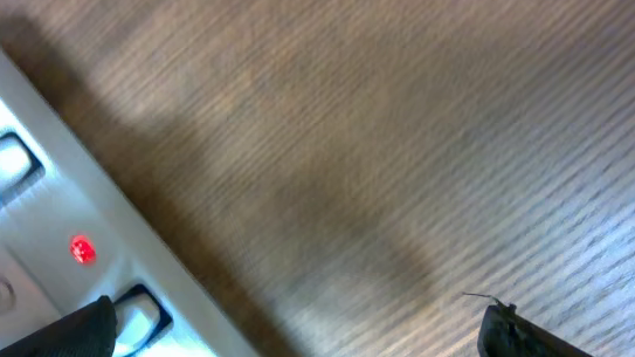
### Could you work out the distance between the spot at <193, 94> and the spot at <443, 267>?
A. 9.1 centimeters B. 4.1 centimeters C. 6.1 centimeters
A

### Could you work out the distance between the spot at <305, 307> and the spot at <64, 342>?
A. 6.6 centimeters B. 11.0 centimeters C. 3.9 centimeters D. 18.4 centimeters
A

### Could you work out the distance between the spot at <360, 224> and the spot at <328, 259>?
1.5 centimeters

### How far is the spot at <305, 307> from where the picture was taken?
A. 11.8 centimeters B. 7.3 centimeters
A

